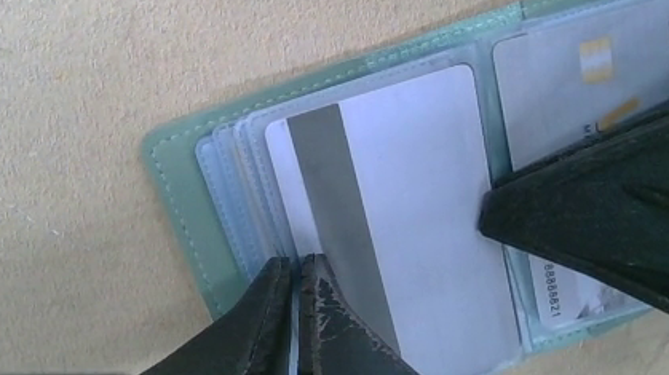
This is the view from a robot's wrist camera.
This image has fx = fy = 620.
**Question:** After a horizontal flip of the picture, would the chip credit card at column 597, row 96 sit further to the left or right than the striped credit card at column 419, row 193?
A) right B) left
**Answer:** B

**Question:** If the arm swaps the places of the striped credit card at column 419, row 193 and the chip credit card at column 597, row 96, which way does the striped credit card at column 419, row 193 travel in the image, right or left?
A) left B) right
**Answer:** B

